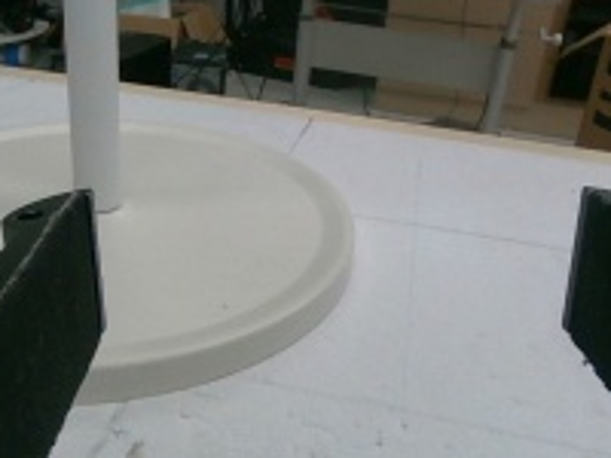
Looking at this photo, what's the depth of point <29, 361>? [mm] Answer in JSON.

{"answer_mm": 77}

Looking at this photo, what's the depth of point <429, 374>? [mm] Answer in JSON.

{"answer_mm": 210}

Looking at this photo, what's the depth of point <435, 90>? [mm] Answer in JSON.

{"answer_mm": 2614}

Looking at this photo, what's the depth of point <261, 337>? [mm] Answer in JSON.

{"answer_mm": 204}

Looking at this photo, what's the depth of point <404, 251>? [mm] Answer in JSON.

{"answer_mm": 280}

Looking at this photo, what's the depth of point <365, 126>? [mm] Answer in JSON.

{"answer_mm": 419}

